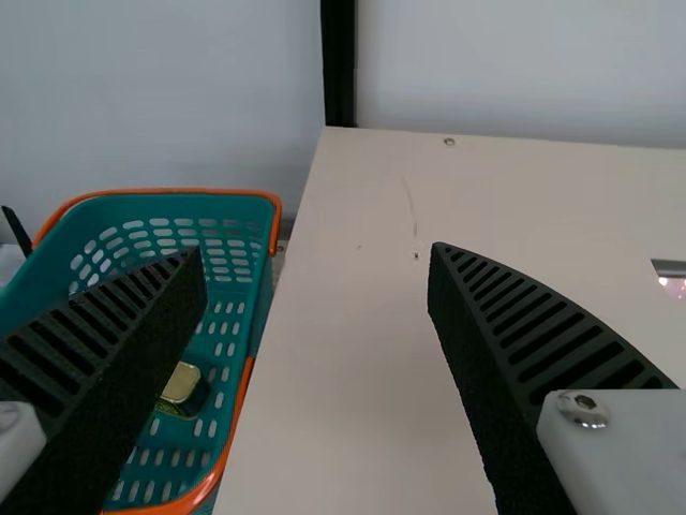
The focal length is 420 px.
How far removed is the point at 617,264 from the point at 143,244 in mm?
585

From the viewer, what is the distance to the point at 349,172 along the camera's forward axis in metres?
0.499

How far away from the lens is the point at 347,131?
1.827 ft

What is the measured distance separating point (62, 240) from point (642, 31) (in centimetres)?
71.9

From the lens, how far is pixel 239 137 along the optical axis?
2.093ft

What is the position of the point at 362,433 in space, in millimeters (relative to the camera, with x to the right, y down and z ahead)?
(14, 132, 301)

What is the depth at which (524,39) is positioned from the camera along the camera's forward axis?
0.500 m

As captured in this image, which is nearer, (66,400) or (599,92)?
(66,400)

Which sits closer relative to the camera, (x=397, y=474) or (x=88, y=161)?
(x=397, y=474)

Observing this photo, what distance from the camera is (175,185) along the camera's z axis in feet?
2.338

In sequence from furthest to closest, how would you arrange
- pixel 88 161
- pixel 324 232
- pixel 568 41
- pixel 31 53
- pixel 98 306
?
pixel 88 161 > pixel 31 53 > pixel 568 41 > pixel 324 232 > pixel 98 306

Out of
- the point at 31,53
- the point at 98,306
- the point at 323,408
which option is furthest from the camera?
the point at 31,53

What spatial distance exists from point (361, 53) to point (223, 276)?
1.220 ft

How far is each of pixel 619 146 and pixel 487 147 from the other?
0.174m

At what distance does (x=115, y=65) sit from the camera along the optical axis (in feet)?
1.846

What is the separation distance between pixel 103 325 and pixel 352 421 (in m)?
0.248

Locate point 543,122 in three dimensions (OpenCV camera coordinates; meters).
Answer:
(0.280, -0.178, 0.578)

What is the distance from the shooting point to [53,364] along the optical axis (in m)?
0.081

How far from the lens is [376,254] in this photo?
0.413m

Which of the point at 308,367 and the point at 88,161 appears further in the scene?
the point at 88,161

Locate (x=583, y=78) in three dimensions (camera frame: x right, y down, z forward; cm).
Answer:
(30.8, -22.0, 53.0)

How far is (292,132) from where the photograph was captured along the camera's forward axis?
24.66 inches

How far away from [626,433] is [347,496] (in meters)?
0.254
